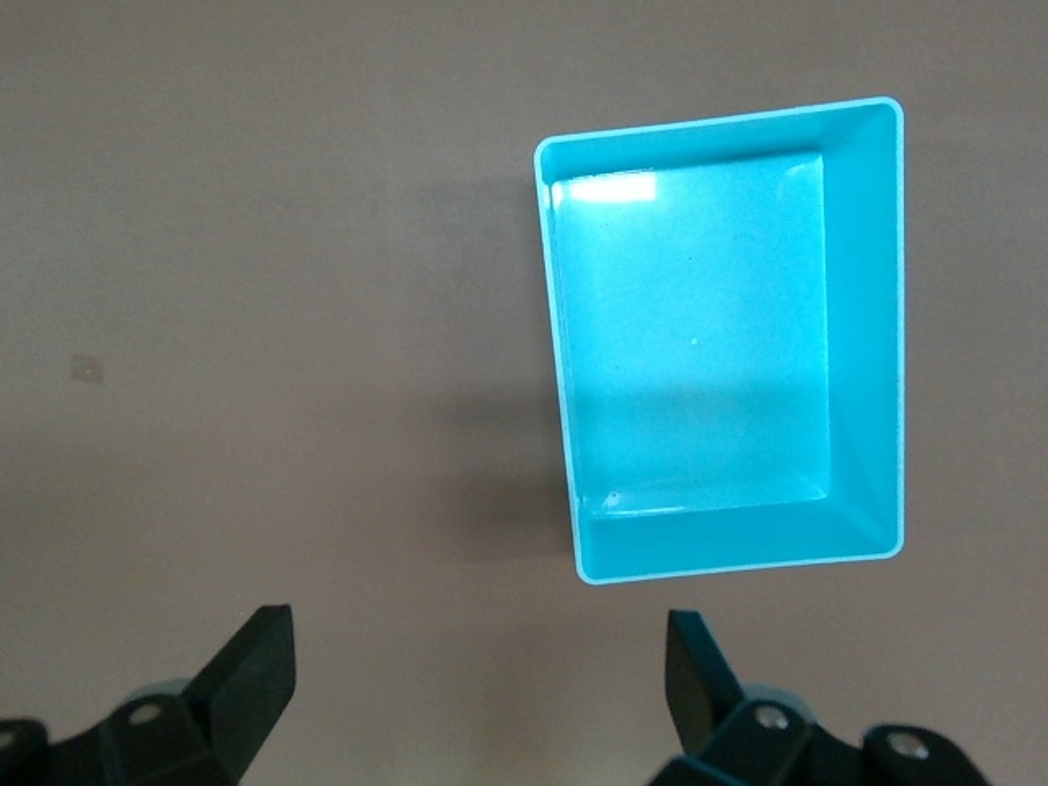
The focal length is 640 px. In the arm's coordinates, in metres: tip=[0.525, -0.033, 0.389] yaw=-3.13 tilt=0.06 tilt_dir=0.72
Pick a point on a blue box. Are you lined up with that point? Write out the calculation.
Blue box: pixel (726, 249)
Where the gripper would land: (531, 395)
Error right in the picture ≈ 0.162 m
Error up in the picture ≈ 0.120 m
Picture right, in the arm's axes = (cos(yaw), sin(yaw)) = (cos(-3.13), sin(-3.13)) = (-1.000, -0.012)
Picture up, in the arm's axes = (-sin(yaw), cos(yaw)) = (0.012, -1.000)
Move = error right × picture right + error up × picture up = 0.162 × (-1.000, -0.012) + 0.120 × (0.012, -1.000) = (-0.161, -0.122) m
Target = tip + move = (0.525, -0.033) + (-0.161, -0.122) = (0.364, -0.155) m
Distance to move = √((-0.161)² + (-0.122)²) = 0.202 m
Lined up (within 0.02 m)? 0.202 ≥ 0.02, so no
